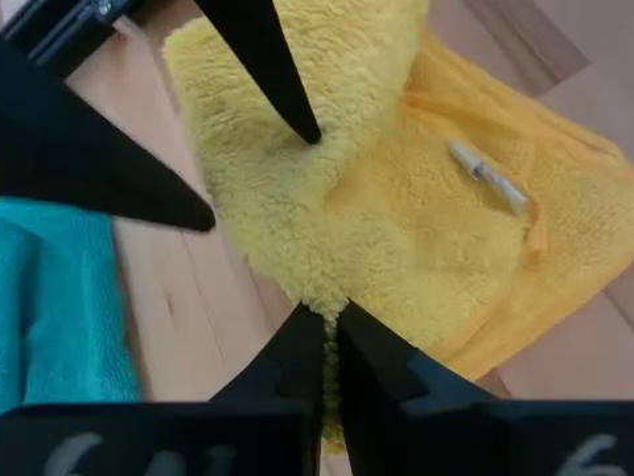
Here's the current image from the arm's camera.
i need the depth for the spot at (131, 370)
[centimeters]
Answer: The depth of the spot at (131, 370) is 21.9 cm.
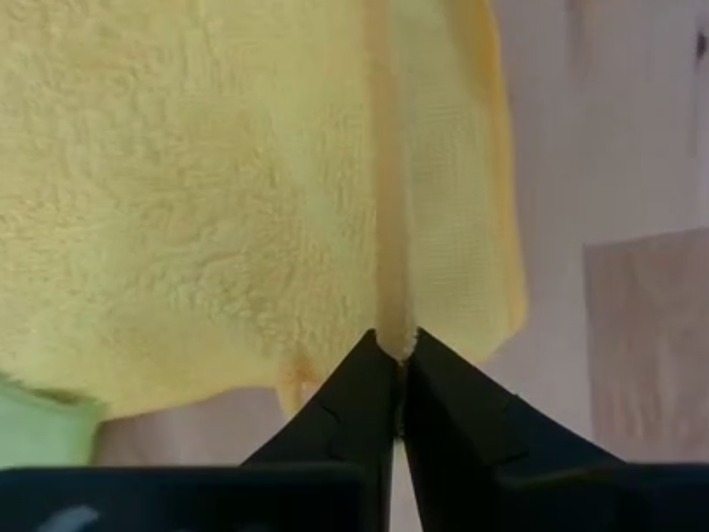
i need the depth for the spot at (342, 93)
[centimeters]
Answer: The depth of the spot at (342, 93) is 14.0 cm.
